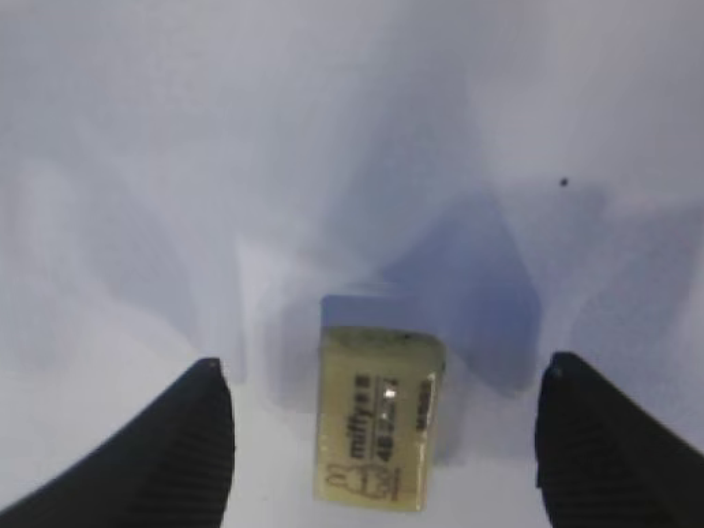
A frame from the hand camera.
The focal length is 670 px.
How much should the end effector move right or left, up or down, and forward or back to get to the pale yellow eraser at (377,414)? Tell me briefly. Move the gripper 0.0 inches to the left, 0.2 inches down and 0.2 inches back.
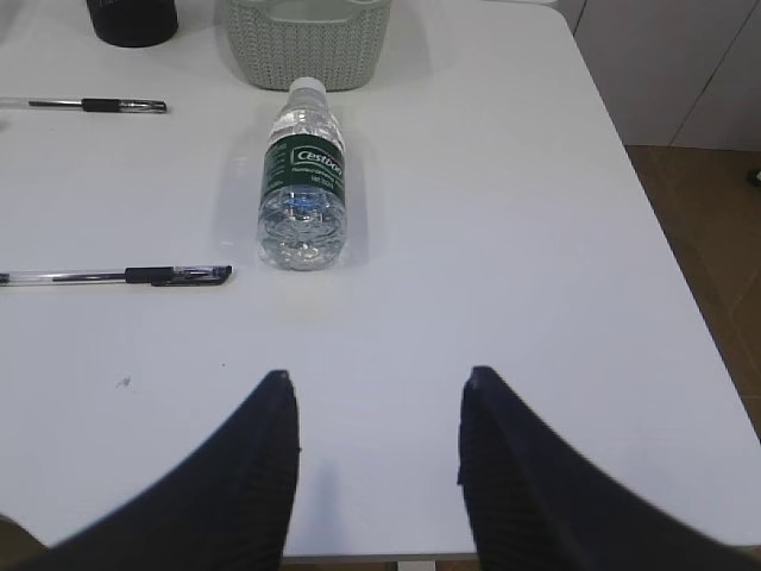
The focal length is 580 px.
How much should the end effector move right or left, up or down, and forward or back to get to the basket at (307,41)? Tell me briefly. Move the gripper 2.0 inches to the left, 1.5 inches up and 16.9 inches forward.
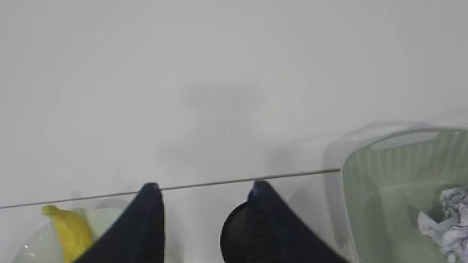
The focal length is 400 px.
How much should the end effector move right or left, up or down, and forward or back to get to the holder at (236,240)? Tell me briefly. Move the gripper 1.6 inches to the right, 9.5 inches down and 9.6 inches forward.
